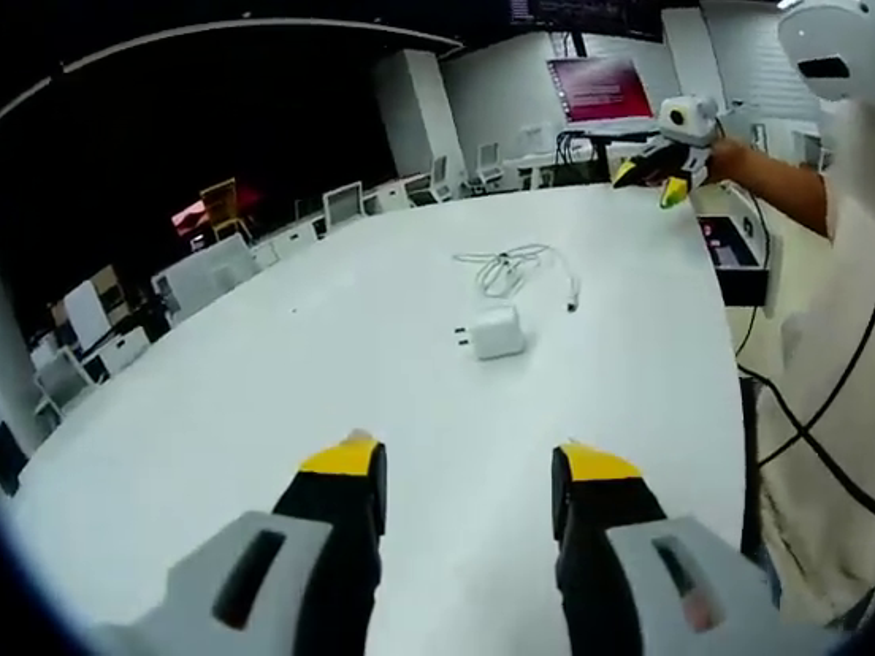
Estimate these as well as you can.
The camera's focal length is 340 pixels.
Q: the white charger block at column 495, row 331 broader than 3 cm
A: No
B: Yes
A: B
Q: how far away is the white charger block at column 495, row 331 from the camera in this shot
A: 44.6 cm
B: 27.0 cm
A: B
